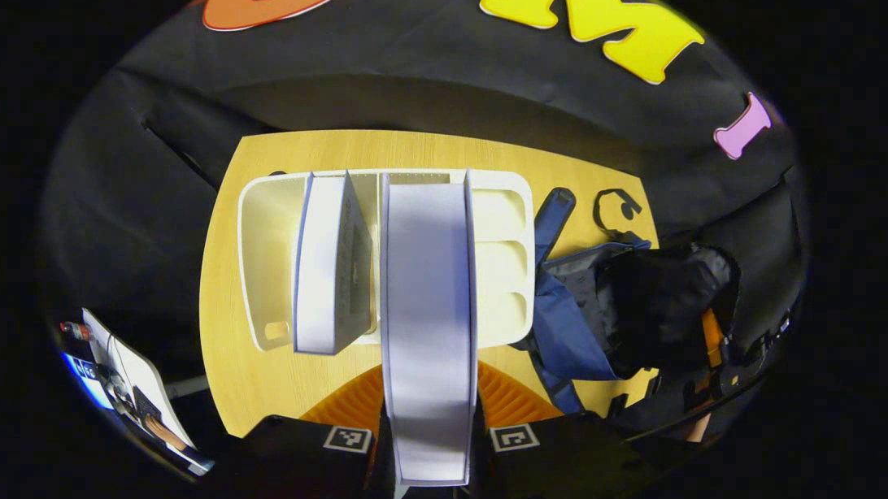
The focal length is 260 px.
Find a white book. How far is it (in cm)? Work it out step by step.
Position in the image: (427, 260)
Opposite edges: (381, 330), (476, 330)
Apparent size = 476 - 381 = 95 px
Actual size ≈ 4.1 cm
Depth = focal length × actual size / apparent size = 260 × 4.1 / 95 = 11.2 cm
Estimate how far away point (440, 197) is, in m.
0.120
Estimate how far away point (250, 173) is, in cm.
42.5
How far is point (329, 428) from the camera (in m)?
0.062
